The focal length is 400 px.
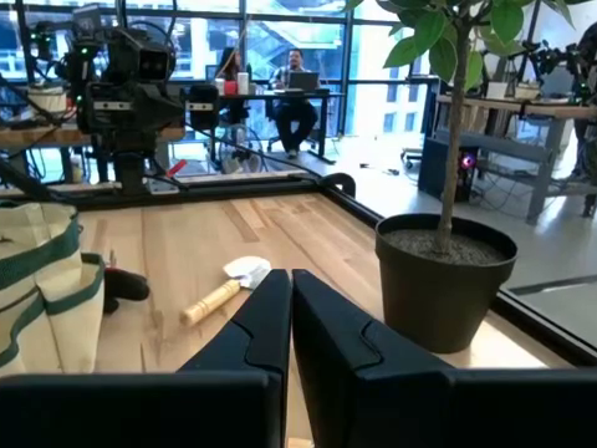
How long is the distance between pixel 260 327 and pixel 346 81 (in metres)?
4.889

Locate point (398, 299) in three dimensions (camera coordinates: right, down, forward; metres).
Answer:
(0.089, 0.068, 0.378)

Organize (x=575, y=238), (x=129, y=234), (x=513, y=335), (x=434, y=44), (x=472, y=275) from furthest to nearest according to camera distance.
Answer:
(x=575, y=238), (x=129, y=234), (x=513, y=335), (x=472, y=275), (x=434, y=44)

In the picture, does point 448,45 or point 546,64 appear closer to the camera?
point 448,45

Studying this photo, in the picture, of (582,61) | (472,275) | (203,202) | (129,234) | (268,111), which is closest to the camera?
(472,275)

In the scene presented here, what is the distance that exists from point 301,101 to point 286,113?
0.209 metres

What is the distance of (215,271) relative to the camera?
1.626 feet

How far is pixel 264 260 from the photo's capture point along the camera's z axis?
1.617 ft

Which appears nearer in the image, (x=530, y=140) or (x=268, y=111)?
(x=530, y=140)

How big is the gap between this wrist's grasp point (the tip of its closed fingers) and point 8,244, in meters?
0.241

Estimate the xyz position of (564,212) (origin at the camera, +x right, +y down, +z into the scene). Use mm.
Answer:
(2086, -94, 3399)

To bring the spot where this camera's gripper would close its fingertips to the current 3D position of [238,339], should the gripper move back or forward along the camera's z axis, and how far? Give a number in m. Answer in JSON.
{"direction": "back", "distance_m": 0.042}

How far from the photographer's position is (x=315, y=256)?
54.9cm

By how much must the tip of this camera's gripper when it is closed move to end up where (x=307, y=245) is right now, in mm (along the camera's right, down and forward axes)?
(12, 13, 473)

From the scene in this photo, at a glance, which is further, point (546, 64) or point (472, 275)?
point (546, 64)

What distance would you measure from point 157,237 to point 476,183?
11.820 ft

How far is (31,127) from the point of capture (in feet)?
5.028

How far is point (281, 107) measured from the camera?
445.8 cm

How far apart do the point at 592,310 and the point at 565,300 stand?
112 mm

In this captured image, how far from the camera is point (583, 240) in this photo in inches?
113.54

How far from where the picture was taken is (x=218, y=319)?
402 mm

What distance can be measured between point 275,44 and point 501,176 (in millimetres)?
2497

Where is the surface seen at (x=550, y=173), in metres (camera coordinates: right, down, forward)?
(1.779, -0.359, 3.047)

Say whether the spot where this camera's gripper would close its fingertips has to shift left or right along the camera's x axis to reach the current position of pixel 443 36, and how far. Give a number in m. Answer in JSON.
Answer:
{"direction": "right", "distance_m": 0.099}

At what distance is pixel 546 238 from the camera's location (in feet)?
9.505

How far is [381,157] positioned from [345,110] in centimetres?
76.6

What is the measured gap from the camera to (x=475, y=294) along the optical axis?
347 mm
